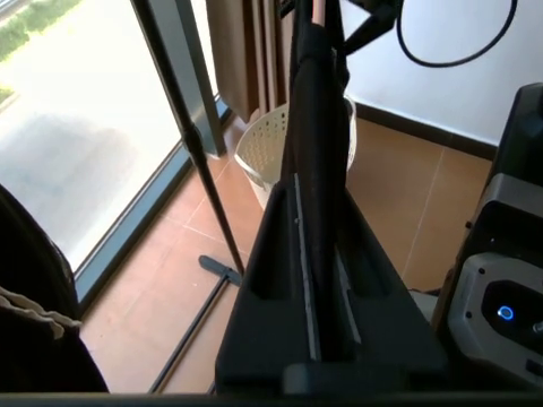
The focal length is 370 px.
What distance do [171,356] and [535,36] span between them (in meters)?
1.51

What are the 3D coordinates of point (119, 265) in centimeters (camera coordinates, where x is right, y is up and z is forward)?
(-56.7, -23.0, 137.5)

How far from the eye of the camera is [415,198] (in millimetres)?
1443

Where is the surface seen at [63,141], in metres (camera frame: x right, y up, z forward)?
(-0.634, 0.189, 1.126)

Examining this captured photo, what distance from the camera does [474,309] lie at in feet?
1.41

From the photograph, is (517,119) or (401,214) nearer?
(517,119)

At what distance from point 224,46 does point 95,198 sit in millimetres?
728

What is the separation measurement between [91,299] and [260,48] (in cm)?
109.0

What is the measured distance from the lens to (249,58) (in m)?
1.36

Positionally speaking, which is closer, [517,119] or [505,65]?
[517,119]

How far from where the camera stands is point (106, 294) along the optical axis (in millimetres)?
1318

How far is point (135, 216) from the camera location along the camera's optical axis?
4.692 feet

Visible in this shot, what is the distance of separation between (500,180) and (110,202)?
1.32m

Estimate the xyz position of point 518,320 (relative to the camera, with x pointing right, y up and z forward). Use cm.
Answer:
(29.9, -14.2, 42.9)

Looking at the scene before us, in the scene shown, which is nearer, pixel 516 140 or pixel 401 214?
pixel 516 140

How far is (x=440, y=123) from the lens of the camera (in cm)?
149.0

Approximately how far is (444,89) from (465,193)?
16.43 inches

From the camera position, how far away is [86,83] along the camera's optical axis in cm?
109.8

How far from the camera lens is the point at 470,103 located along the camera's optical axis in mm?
1348

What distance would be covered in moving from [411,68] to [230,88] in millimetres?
715

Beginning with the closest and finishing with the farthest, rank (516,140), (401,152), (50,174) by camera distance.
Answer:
(516,140), (50,174), (401,152)

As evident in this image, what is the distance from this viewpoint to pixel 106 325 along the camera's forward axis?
1.26m

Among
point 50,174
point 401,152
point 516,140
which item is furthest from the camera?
point 401,152
